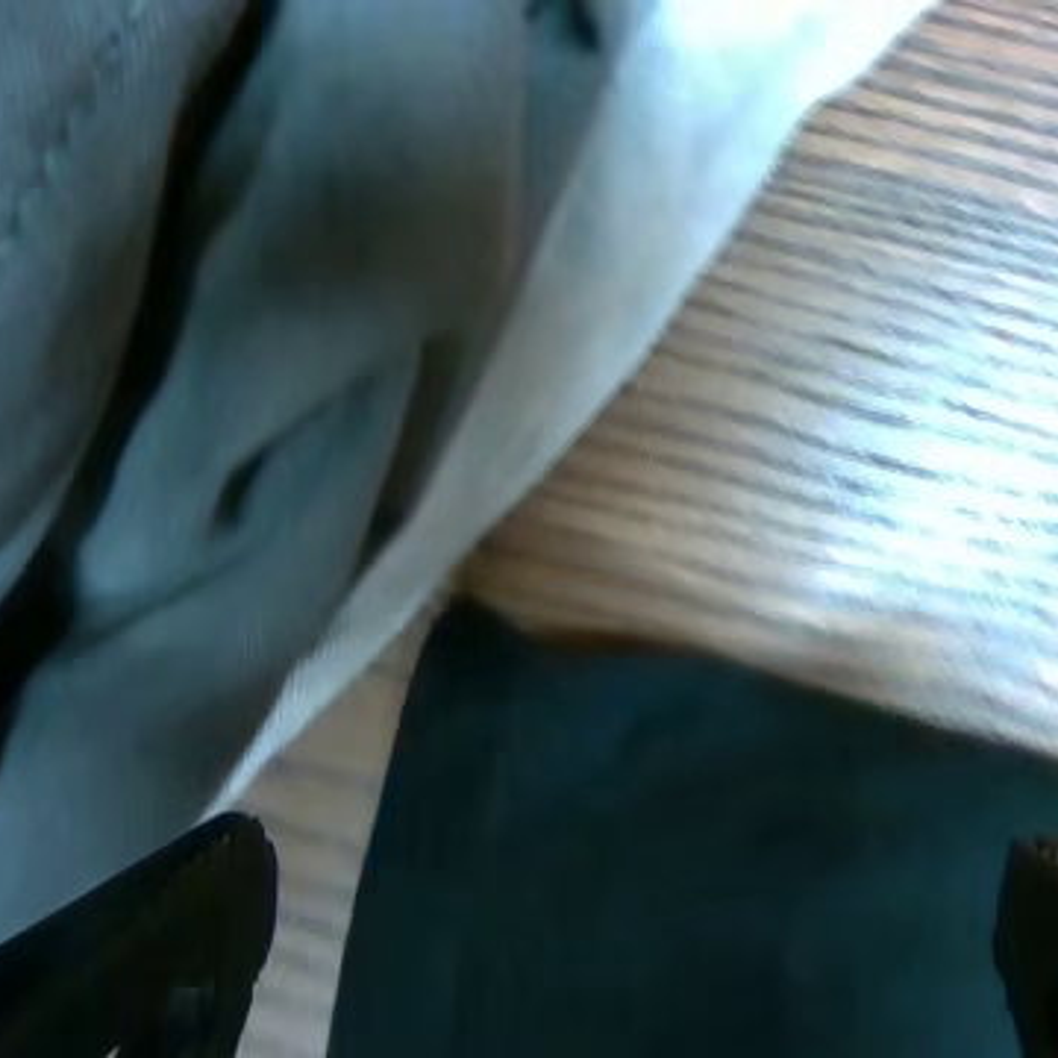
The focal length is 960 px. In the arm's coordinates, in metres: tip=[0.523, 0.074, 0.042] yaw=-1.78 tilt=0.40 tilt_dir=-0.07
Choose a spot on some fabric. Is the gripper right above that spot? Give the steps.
Fabric: pixel (686, 856)
Where the gripper would land: (653, 739)
Offset right in the picture ≈ 0.005 m
Offset up in the picture ≈ -0.017 m
Picture right, in the arm's axes = (cos(yaw), sin(yaw)) = (cos(-1.78), sin(-1.78)) = (-0.208, -0.978)
Picture up, in the arm's axes = (-sin(yaw), cos(yaw)) = (0.978, -0.208)
Move = offset right × picture right + offset up × picture up = 0.005 × (-0.208, -0.978) + (-0.017) × (0.978, -0.208) = (-0.018, -0.001) m
Target = tip + move = (0.523, 0.074) + (-0.018, -0.001) = (0.505, 0.073) m
Distance to move = √((-0.018)² + (-0.001)²) = 0.018 m
Lined up (within 0.02 m)? 0.018 < 0.02, so yes
